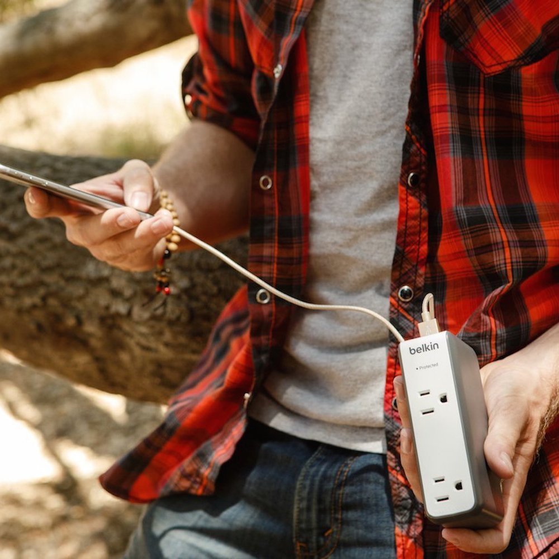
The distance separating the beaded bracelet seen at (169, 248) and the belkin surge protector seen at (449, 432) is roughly 33.1 cm.
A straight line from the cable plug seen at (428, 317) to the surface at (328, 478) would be 20.1 cm long.
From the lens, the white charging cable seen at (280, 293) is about 85.8 cm away.
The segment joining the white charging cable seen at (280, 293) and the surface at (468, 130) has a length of 18.1 cm.
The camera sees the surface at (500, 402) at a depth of 75.5 cm.
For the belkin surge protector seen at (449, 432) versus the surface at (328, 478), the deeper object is the surface at (328, 478).
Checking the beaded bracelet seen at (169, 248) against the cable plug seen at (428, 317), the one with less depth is the cable plug.
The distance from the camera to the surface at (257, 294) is 96.3 cm.
